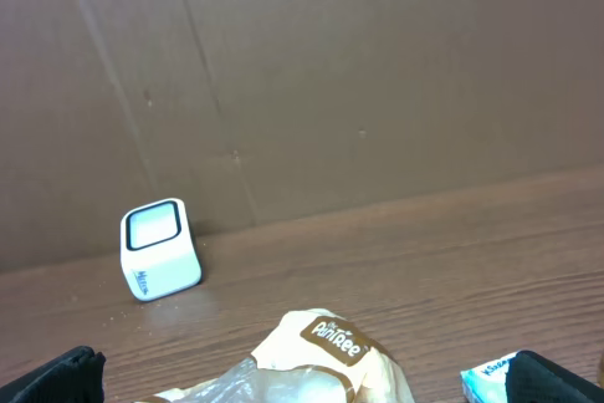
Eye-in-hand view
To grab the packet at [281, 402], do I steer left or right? Left.
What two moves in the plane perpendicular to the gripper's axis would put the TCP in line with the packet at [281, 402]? Left: 0.024 m and down: 0.163 m.
